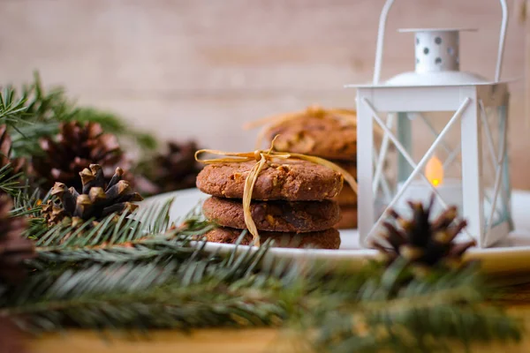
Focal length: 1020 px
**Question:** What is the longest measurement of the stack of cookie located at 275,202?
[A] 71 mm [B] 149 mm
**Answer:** A

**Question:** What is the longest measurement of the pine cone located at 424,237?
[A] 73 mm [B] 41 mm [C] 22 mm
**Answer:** B

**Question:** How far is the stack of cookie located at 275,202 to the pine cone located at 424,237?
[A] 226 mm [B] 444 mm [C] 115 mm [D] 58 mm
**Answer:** C

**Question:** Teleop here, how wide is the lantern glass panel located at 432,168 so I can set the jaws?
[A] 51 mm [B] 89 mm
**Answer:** A

